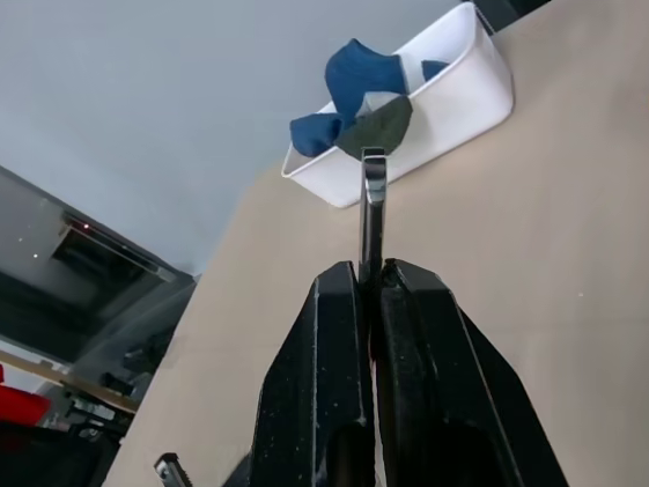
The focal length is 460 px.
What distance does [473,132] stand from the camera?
0.45 metres

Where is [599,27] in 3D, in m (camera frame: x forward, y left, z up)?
(0.421, -0.258, 0.203)

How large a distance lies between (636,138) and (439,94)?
16.4 centimetres

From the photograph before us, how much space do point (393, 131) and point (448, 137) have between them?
0.239 ft

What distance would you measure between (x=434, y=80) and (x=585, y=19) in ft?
0.58

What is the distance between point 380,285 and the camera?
3.21 inches

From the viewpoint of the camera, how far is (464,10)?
0.44 meters

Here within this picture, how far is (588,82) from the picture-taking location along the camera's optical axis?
0.39m

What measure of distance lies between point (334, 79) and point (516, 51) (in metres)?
0.20

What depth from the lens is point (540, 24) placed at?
0.49 metres

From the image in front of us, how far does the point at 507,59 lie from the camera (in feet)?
1.64

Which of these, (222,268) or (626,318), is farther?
(222,268)

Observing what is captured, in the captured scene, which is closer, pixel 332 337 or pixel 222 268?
pixel 332 337

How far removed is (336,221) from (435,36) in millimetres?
242

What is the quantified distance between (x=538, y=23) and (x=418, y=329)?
0.54 metres

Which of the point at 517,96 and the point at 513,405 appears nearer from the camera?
the point at 513,405

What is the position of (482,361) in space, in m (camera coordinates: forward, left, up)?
(0.066, -0.023, -0.017)

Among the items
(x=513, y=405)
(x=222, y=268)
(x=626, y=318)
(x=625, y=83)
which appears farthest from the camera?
(x=222, y=268)

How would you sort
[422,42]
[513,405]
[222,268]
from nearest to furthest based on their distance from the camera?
1. [513,405]
2. [422,42]
3. [222,268]

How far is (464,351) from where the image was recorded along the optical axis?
0.216 ft

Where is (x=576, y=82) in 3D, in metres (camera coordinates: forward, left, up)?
(0.403, -0.226, 0.144)

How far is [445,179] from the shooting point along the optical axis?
46.3cm

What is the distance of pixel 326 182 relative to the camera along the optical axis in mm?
540
